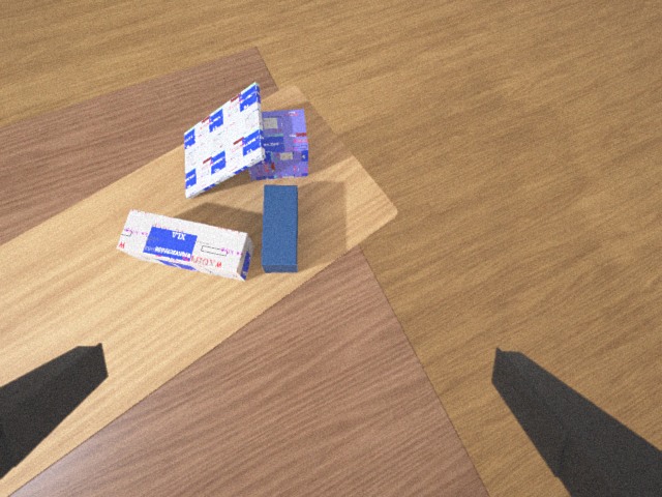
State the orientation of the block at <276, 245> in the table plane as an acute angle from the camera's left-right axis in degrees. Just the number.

89

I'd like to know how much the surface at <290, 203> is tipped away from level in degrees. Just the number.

0

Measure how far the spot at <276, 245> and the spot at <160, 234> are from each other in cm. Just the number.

12.0

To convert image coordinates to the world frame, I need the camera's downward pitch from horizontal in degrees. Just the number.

74

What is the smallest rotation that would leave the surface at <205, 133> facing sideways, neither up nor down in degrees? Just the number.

50

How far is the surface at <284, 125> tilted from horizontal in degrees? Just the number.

0

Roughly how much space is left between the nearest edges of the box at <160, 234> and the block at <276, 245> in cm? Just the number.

1.5

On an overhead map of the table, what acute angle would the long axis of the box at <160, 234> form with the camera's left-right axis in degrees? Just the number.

11

